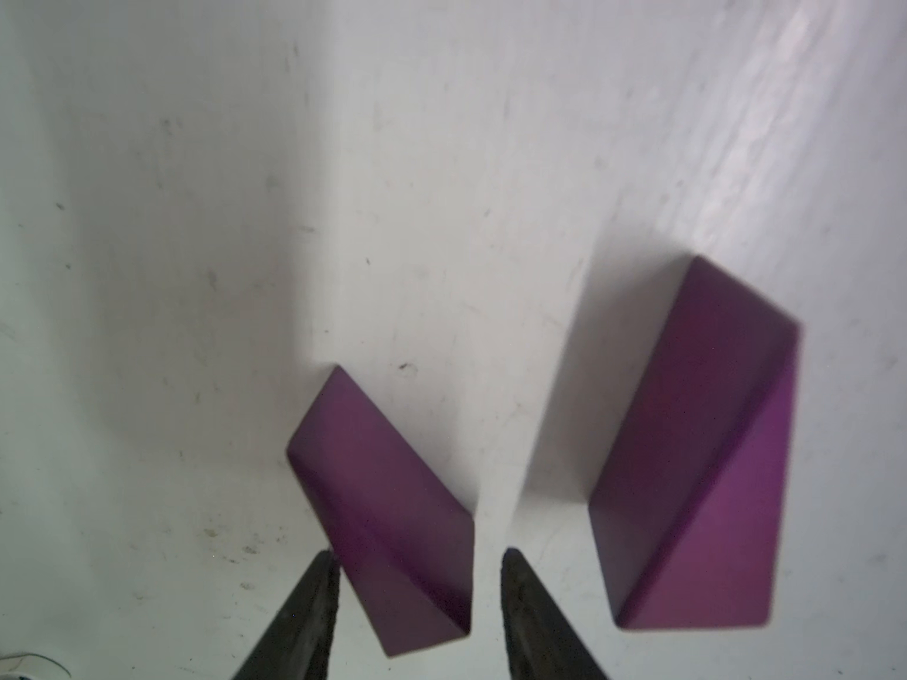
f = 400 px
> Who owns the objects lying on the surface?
I can't tell who owns them from the photo.
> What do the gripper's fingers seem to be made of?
They look like dark plastic or rubber, though the photo doesn't make it certain.
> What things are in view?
Two purple angular blocks on a pale, marked surface, two dark gripper fingertips at the bottom edge, and a thin dark curved thing in the bottom left corner.
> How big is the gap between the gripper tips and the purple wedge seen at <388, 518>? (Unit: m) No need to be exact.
0.02 m.
